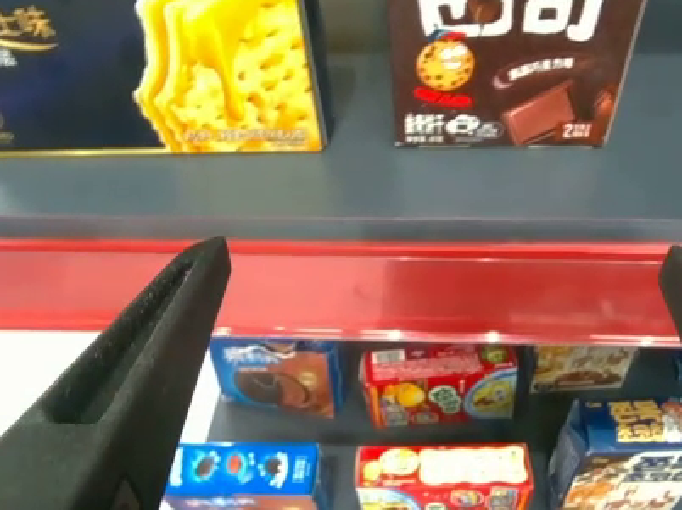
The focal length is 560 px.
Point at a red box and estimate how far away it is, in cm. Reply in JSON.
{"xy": [431, 385], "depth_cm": 50.0}
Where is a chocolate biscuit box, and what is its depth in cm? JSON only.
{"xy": [511, 48], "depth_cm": 19.5}
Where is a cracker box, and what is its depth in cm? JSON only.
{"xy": [70, 66], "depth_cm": 20.6}
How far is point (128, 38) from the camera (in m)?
0.20
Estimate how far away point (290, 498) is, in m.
0.43
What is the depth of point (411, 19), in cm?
18.6
